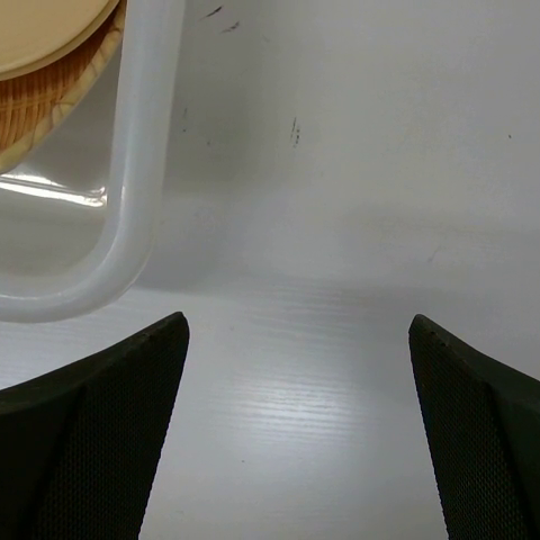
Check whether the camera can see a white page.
no
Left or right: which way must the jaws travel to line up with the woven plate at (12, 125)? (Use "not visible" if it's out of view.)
left
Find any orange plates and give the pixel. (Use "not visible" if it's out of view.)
(12, 34)
